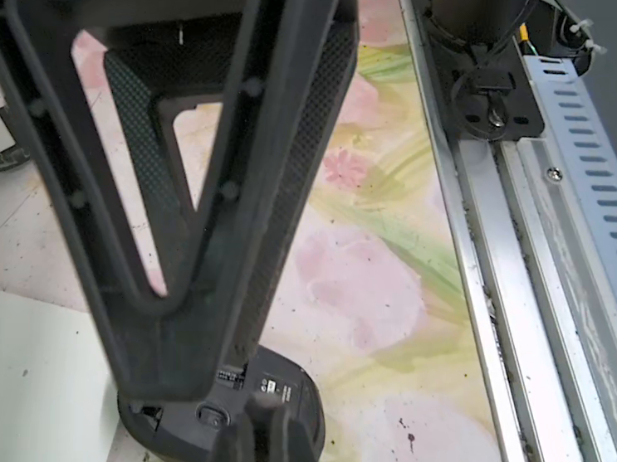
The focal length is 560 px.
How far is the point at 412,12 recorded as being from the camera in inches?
17.63

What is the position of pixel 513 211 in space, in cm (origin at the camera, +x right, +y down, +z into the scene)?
(13.3, -1.5, 38.5)

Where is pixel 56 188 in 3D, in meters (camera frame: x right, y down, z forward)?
(-0.043, -0.007, 0.090)

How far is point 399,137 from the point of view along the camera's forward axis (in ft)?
1.280

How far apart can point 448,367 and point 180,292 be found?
0.258 metres

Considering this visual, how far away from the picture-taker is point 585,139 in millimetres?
412

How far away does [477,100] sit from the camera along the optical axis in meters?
0.401

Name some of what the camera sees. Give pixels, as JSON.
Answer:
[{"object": "dark mouse", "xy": [275, 396]}]

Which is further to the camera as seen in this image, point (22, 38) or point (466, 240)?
point (466, 240)

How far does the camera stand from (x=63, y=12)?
9.0cm

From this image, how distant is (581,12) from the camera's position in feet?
1.562

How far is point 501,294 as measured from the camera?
0.350 meters

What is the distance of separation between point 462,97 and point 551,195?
0.084m

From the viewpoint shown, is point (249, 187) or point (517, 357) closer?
point (249, 187)

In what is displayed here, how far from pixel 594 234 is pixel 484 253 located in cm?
7.5

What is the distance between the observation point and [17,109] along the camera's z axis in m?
0.087

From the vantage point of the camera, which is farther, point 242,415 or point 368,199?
point 368,199

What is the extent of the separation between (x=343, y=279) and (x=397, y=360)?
4.9cm
